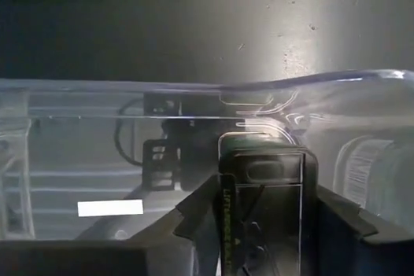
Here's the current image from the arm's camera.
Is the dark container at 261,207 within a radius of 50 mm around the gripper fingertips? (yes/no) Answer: Yes
